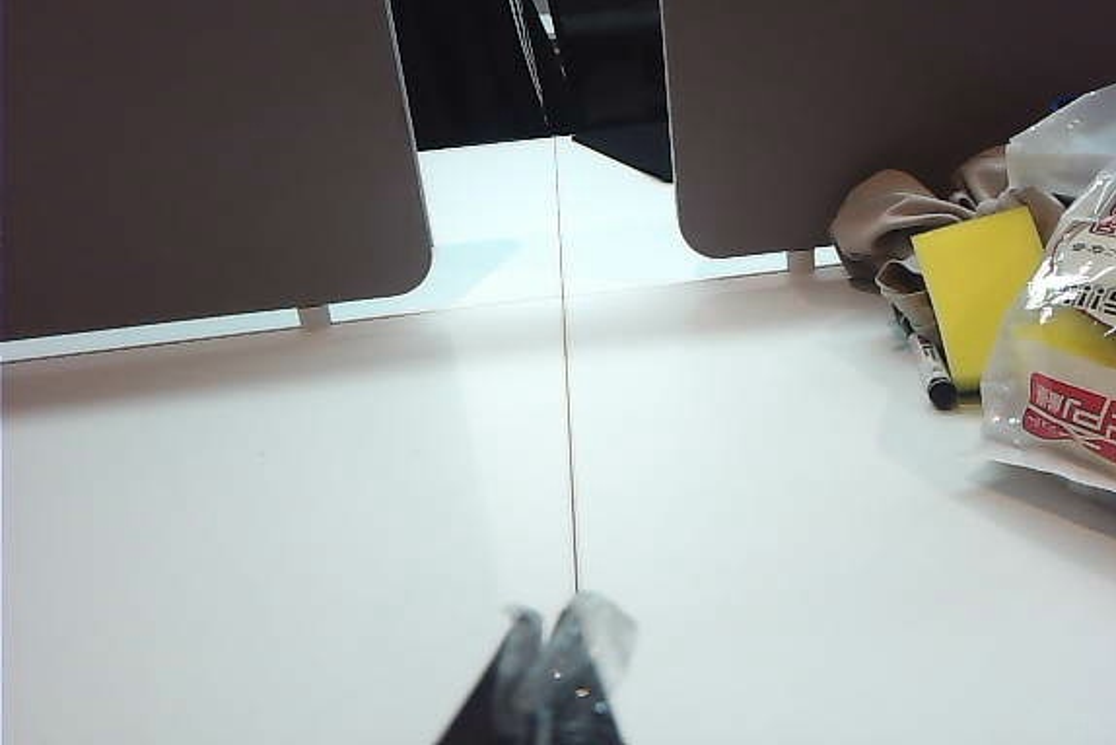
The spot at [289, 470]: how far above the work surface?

about 0.0cm

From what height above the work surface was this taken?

about 25.7cm

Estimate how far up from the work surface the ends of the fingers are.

about 19.1cm

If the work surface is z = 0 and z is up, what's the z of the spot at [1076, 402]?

about 5.3cm

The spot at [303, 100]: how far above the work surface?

about 18.3cm

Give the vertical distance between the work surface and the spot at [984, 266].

about 6.9cm

